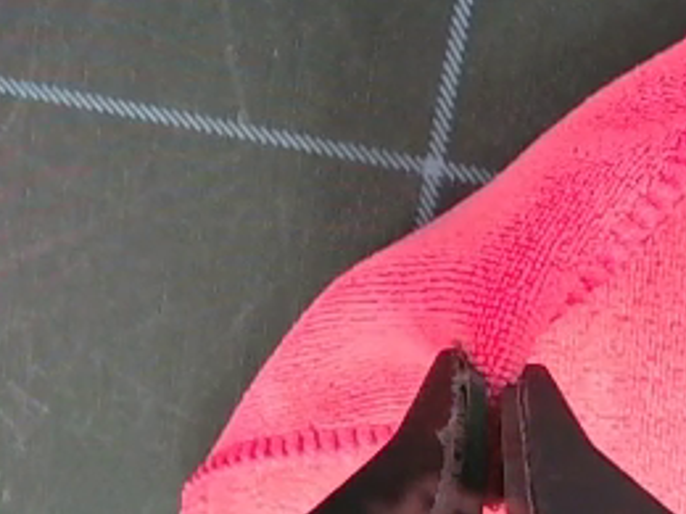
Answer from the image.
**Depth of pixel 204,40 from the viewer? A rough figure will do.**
19 cm

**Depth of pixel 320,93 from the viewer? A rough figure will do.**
19 cm

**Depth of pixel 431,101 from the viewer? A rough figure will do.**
18 cm

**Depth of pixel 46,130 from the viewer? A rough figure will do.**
20 cm

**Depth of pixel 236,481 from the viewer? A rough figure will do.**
19 cm

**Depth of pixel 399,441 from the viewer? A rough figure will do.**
11 cm

